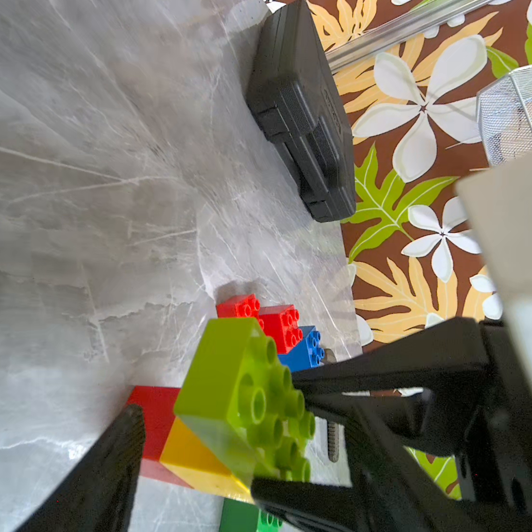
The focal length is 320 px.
lateral correction for the yellow brick at pixel (187, 458): left
the lime brick at pixel (238, 404) vertical displacement from gripper boresight, wrist camera: up by 7mm
the yellow brick at pixel (187, 458) ahead of fingertips along the gripper's axis: 14mm
the yellow brick at pixel (187, 458) offset above or below gripper aim (wrist camera): down by 39mm
